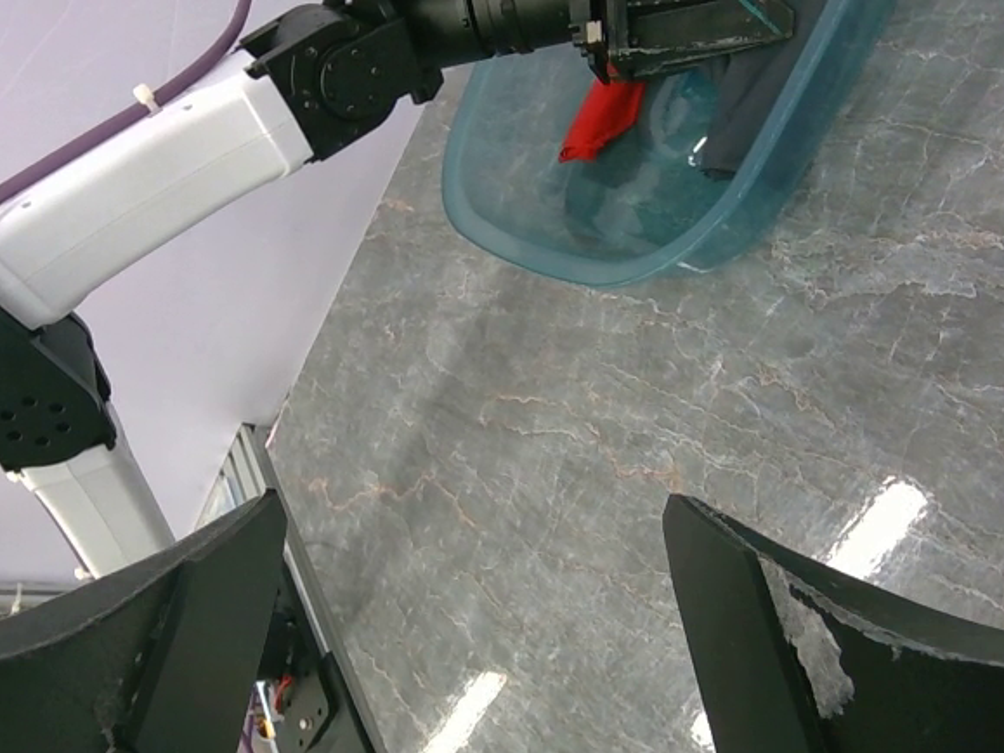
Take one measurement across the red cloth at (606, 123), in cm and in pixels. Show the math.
Real size ≈ 3.2 cm
Edges: (579, 110), (623, 132)
Size in the image = √((623 − 579)² + (132 − 110)²) = 49 px
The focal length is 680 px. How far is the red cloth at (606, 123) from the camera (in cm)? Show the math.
Distance from the camera = focal length × real size / size in the image = 680 × 3.2 / 49 = 44.4 cm
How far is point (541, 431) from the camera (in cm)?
45.2
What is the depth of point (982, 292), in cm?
27.6
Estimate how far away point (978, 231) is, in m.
0.281
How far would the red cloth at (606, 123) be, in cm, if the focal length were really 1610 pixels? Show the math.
Distance from the camera = focal length × real size / size in the image = 1610 × 3.2 / 49 = 105.1 cm
